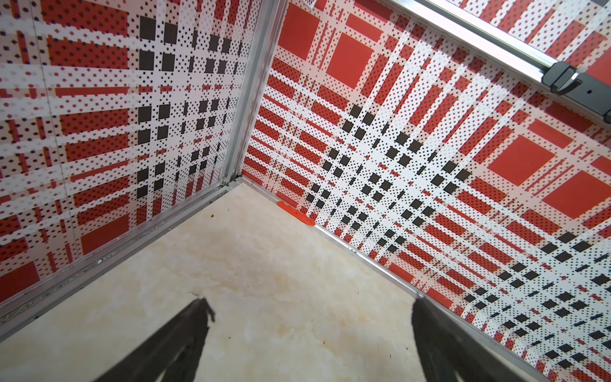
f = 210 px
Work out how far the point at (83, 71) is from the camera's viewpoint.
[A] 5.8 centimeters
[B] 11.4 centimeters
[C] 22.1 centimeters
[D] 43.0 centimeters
C

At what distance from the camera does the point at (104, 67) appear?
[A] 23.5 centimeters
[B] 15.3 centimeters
A

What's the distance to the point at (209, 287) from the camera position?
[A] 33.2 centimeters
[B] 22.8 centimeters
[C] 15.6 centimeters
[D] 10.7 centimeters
A

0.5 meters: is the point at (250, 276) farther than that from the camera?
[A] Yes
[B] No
B

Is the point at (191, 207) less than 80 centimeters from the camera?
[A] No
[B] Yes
B

